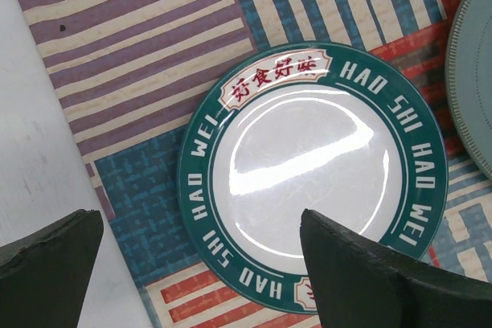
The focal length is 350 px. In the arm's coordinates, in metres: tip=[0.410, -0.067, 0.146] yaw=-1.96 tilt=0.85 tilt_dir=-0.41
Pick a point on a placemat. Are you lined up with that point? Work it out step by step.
Placemat: at (141, 38)
Going straight down, the gripper lands at: (195, 195)
Gap right in the image ≈ -0.043 m
Gap up in the image ≈ 0.121 m
Image right, in the arm's axes = (cos(yaw), sin(yaw)) = (cos(-1.96), sin(-1.96)) = (-0.379, -0.925)
Image up, in the arm's axes = (-sin(yaw), cos(yaw)) = (0.925, -0.379)
Move = gap right × image right + gap up × image up = -0.043 × (-0.379, -0.925) + 0.121 × (0.925, -0.379) = (0.128, -0.006) m
Target = tip + move = (0.410, -0.067) + (0.128, -0.006) = (0.538, -0.073) m
Distance to move = √(0.128² + (-0.006)²) = 0.128 m
Lined up (within 0.02 m)? 0.128 ≥ 0.02, so no
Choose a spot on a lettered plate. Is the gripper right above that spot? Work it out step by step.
Lettered plate: at (313, 133)
Going straight down, the gripper lands at: (195, 195)
Gap right in the image ≈ 0.092 m
Gap up in the image ≈ 0.046 m
Image right, in the arm's axes = (cos(yaw), sin(yaw)) = (cos(-1.96), sin(-1.96)) = (-0.379, -0.925)
Image up, in the arm's axes = (-sin(yaw), cos(yaw)) = (0.925, -0.379)
Move = gap right × image right + gap up × image up = 0.092 × (-0.379, -0.925) + 0.046 × (0.925, -0.379) = (0.008, -0.103) m
Target = tip + move = (0.410, -0.067) + (0.008, -0.103) = (0.418, -0.170) m
Distance to move = √(0.008² + (-0.103)²) = 0.103 m
Lined up (within 0.02 m)? 0.103 ≥ 0.02, so no
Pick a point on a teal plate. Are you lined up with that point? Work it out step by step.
Teal plate: at (491, 71)
Going straight down, the gripper lands at: (195, 195)
Gap right in the image ≈ 0.230 m
Gap up in the image ≈ 0.096 m
Image right, in the arm's axes = (cos(yaw), sin(yaw)) = (cos(-1.96), sin(-1.96)) = (-0.379, -0.925)
Image up, in the arm's axes = (-sin(yaw), cos(yaw)) = (0.925, -0.379)
Move = gap right × image right + gap up × image up = 0.230 × (-0.379, -0.925) + 0.096 × (0.925, -0.379) = (0.002, -0.249) m
Target = tip + move = (0.410, -0.067) + (0.002, -0.249) = (0.412, -0.316) m
Distance to move = √(0.002² + (-0.249)²) = 0.249 m
Lined up (within 0.02 m)? 0.249 ≥ 0.02, so no
